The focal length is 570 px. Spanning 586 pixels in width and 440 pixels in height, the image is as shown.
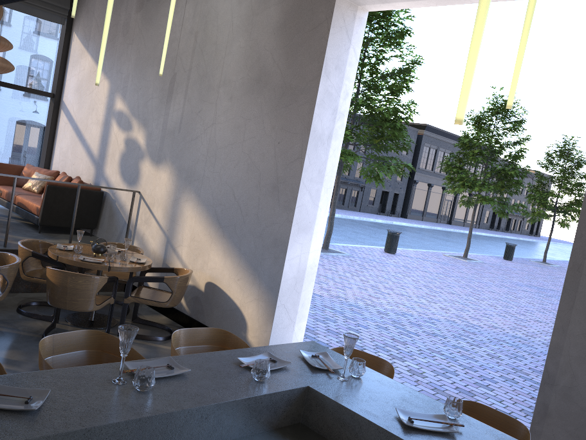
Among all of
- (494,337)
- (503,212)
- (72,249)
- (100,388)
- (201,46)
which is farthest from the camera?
(503,212)

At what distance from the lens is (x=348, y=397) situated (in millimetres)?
2632

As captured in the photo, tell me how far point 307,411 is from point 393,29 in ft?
45.3

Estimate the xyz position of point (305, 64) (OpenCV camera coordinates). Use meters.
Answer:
(0.13, -1.56, 5.72)

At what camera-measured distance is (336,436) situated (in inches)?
99.9

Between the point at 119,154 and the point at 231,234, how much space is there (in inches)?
114

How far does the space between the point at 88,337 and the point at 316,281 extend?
8819 millimetres

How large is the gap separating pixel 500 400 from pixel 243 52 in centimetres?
493

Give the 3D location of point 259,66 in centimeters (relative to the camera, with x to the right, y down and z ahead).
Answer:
(-36, -167, 623)

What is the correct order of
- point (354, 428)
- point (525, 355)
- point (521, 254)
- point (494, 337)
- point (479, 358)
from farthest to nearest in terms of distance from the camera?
point (521, 254), point (494, 337), point (525, 355), point (479, 358), point (354, 428)

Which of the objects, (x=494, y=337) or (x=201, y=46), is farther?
(x=494, y=337)

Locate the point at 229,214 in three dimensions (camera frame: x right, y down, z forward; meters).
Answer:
(-0.70, -0.07, 6.40)

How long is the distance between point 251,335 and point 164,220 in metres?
2.17

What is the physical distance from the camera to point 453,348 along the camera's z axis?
8455 mm

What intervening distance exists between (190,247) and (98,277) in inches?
62.3

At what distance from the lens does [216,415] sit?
2314mm

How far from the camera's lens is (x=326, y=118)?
5729mm

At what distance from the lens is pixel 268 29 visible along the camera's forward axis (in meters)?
6.17

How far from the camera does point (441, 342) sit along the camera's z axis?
8657 millimetres

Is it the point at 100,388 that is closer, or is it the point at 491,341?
the point at 100,388

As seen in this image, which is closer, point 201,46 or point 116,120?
point 201,46

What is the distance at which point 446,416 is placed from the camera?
2.56 meters

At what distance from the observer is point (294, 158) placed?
5732 mm
